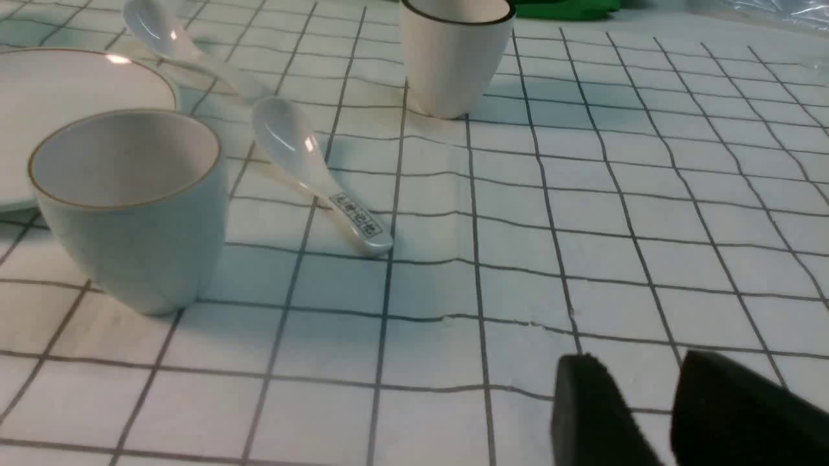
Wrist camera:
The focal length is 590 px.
Roughly how far is the spoon located at (168, 39) from the plate located at (65, 97) in the actual scene, in cm? 11.8 centimeters
Looking at this photo, is the spoon or the cup farther from where the picture was taken? the spoon
Give me a length estimate for the cup. (Unit: cm) 9.3 centimeters
